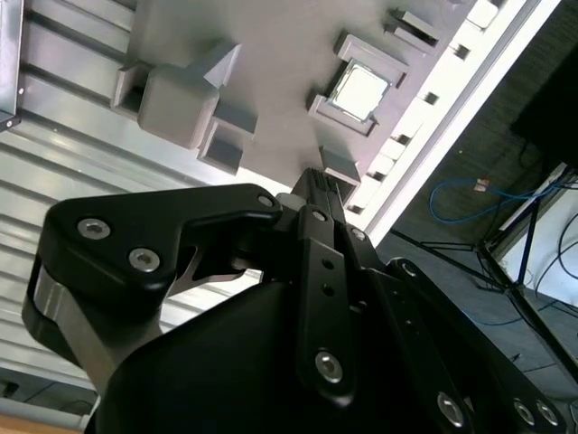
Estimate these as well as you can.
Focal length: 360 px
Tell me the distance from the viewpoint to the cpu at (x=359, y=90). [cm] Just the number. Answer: 27.2
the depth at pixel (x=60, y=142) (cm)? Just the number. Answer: 31.3
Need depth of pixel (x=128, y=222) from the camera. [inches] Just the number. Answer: 3.2
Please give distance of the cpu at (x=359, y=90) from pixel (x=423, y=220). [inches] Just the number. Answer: 47.5
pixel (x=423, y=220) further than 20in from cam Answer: yes
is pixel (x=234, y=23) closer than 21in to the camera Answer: yes
